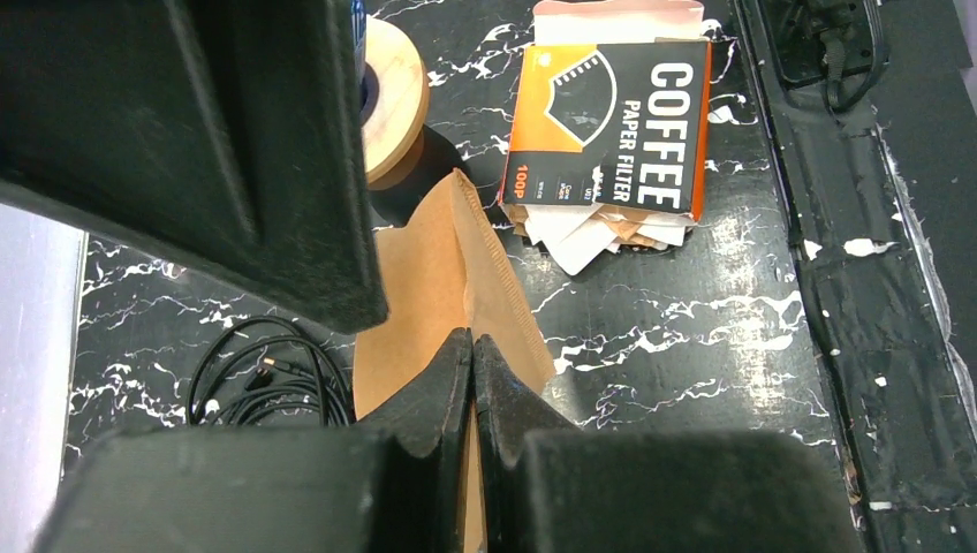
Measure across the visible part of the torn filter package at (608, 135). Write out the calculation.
Actual span ≈ 13.6 cm
Opposite edges: (512, 131), (706, 141)
Span in pixels = √((706 − 512)² + (141 − 131)²) = 194 px
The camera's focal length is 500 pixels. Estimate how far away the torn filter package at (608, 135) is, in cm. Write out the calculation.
Distance = focal length × actual span / span in pixels = 500 × 13.6 / 194 = 35.1 cm
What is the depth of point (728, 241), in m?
0.366
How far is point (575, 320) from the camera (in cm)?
38.8
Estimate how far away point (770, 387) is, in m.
0.339
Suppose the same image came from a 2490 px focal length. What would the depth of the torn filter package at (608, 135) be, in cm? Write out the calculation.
Distance = focal length × actual span / span in pixels = 2490 × 13.6 / 194 = 174.6 cm
